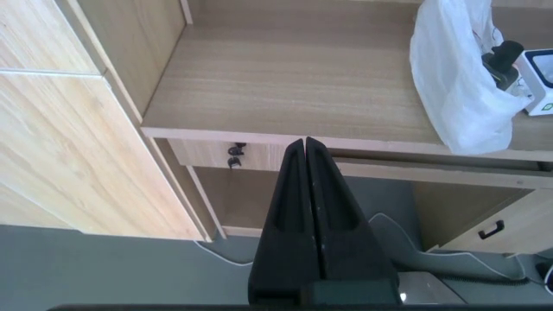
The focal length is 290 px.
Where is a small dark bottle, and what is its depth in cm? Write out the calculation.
Pixel: (498, 60)
Edges: (497, 46), (517, 78)
Apparent span = sqrt((517 - 497)^2 + (78 - 46)^2) = 38 px
Physical span ≈ 6.3 cm
Depth = focal length * physical span / apparent span = 290 * 6.3 / 38 = 48.1 cm
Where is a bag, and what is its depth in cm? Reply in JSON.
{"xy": [471, 109], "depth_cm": 42.2}
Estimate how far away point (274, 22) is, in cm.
71.0
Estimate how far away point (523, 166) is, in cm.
60.9
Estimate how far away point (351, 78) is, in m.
0.597
